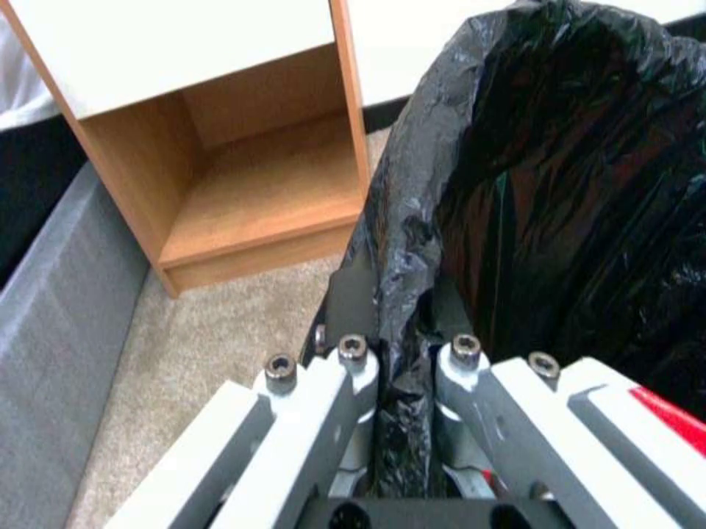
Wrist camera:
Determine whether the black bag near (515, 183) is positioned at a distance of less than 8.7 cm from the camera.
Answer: No.
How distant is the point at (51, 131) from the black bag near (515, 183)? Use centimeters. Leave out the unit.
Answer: 68.0
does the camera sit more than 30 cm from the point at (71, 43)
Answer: Yes.
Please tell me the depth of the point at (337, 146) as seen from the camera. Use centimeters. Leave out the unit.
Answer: 72.7
